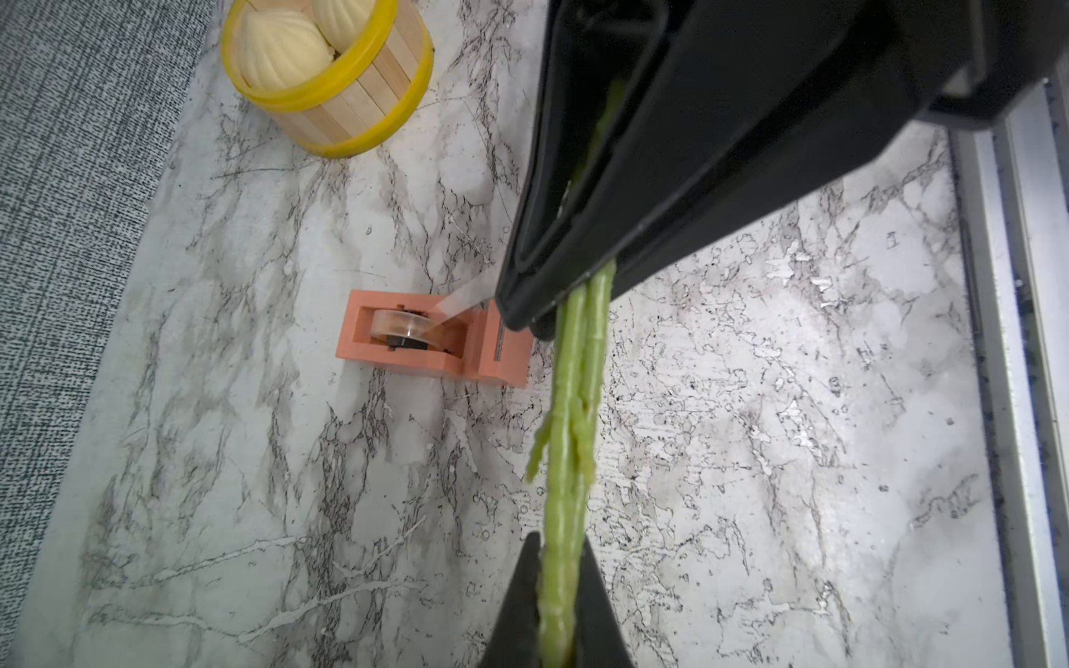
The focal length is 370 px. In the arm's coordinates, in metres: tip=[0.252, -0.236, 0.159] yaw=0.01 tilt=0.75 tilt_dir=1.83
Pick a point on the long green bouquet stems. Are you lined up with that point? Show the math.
Long green bouquet stems: at (573, 376)
Spot straight below the gripper: (600, 488)
Gap right in the image ≈ 0.012 m (measured parallel to the ground, though from here the point appears left of the landing spot)
Gap up in the image ≈ 0.038 m
Image right, in the arm's axes = (cos(yaw), sin(yaw)) = (cos(0.01), sin(0.01)) = (1.000, 0.010)
Image up, in the arm's axes = (-sin(yaw), cos(yaw)) = (-0.010, 1.000)
Move = gap right · image right + gap up · image up = 0.012 · (1.000, 0.010) + 0.038 · (-0.010, 1.000) = (0.012, 0.038) m
New position = tip + move = (0.252, -0.236) + (0.012, 0.038) = (0.264, -0.198) m
Distance to move = √(0.012² + 0.038²) = 0.040 m
Lined up (within 0.02 m)? 0.040 ≥ 0.02, so no
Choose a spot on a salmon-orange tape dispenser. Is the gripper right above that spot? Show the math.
Salmon-orange tape dispenser: at (430, 362)
Spot straight below the gripper: (600, 488)
Gap right in the image ≈ -0.091 m
Gap up in the image ≈ 0.070 m
Image right, in the arm's axes = (cos(yaw), sin(yaw)) = (cos(0.01), sin(0.01)) = (1.000, 0.010)
Image up, in the arm's axes = (-sin(yaw), cos(yaw)) = (-0.010, 1.000)
Move = gap right · image right + gap up · image up = -0.091 · (1.000, 0.010) + 0.070 · (-0.010, 1.000) = (-0.092, 0.069) m
New position = tip + move = (0.252, -0.236) + (-0.092, 0.069) = (0.160, -0.167) m
Distance to move = √((-0.092)² + 0.069²) = 0.115 m
Lined up (within 0.02 m)? 0.115 ≥ 0.02, so no
